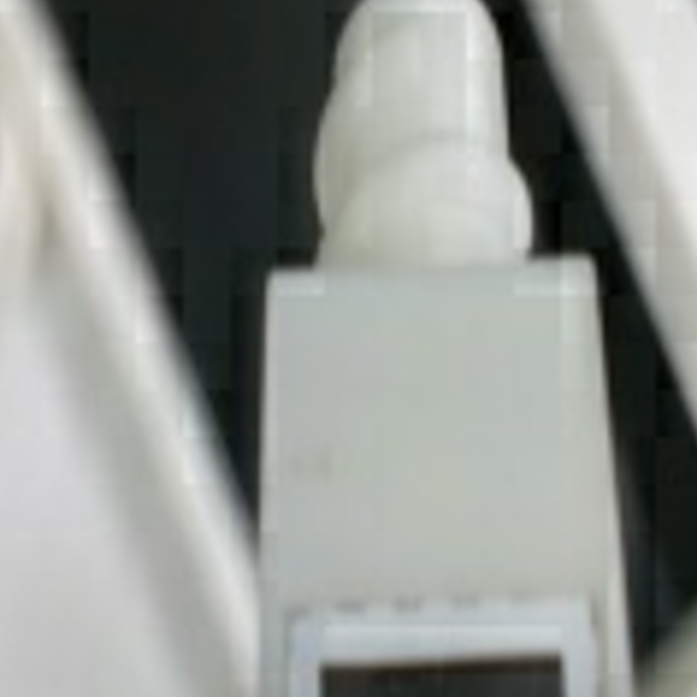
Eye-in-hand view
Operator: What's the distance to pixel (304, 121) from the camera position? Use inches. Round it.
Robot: That's 9 inches.
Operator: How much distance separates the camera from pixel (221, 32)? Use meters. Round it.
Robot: Estimated at 0.22 meters.
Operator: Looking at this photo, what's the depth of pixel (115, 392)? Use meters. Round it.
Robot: It's roughly 0.21 meters from the lens.
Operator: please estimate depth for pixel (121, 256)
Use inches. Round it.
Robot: Estimated at 8 inches.
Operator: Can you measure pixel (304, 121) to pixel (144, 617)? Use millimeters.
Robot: My estimate is 73 millimeters.
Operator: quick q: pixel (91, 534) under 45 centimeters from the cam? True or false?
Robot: true
